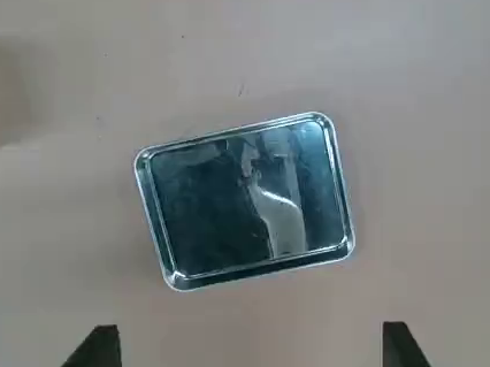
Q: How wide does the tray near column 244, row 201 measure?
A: 26.9 centimetres.
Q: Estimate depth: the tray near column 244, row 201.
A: 59.7 centimetres.
